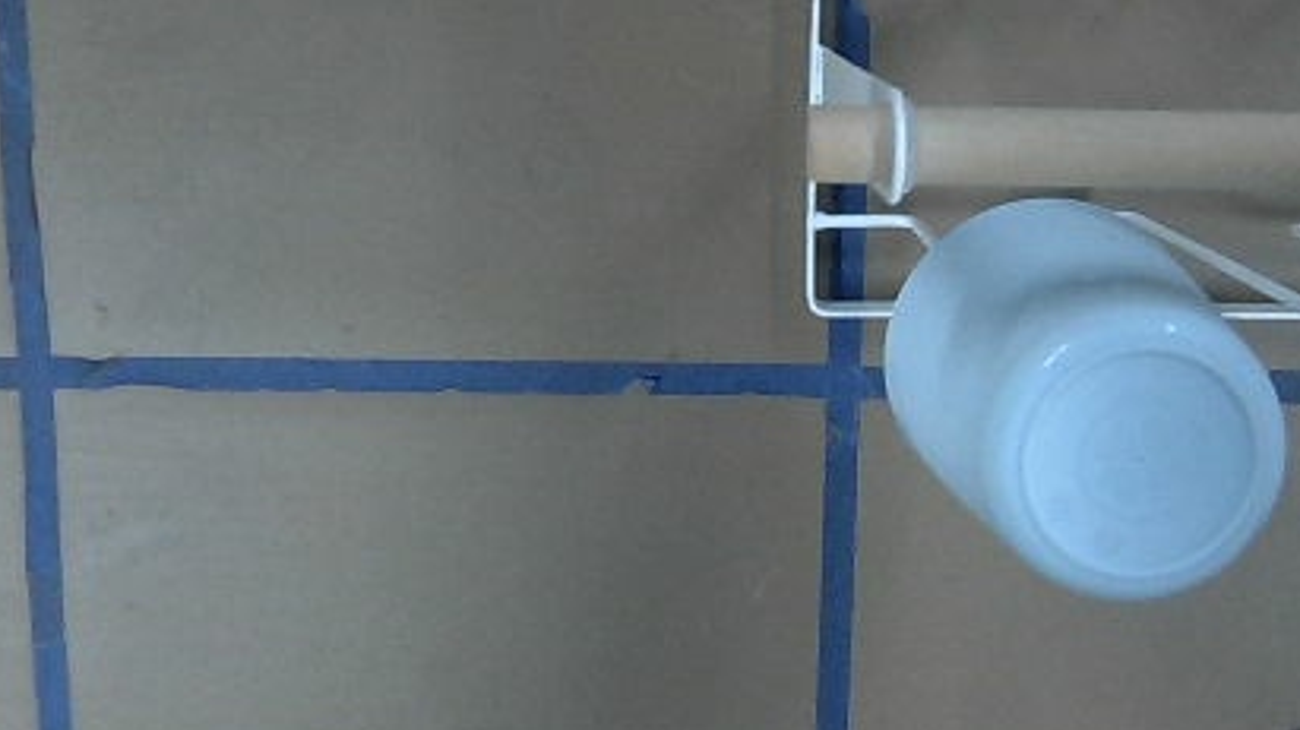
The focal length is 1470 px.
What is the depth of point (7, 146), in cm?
42.0
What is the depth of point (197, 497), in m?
0.439
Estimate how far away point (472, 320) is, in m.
0.430
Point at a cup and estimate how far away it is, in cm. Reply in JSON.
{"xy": [1070, 383], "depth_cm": 27.0}
